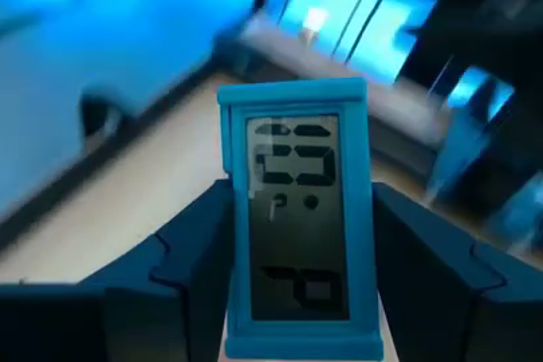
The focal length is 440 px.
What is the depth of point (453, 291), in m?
0.06
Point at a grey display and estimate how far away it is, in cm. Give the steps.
Position in the image: (298, 259)
Edge pixels: (294, 116), (300, 319)
Apparent size = sqrt((300 - 294)^2 + (319 - 116)^2) = 203 px
Physical size ≈ 4.4 cm
Depth = focal length * physical size / apparent size = 440 * 4.4 / 203 = 9.5 cm
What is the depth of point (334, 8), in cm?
240.2
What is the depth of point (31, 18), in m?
1.95
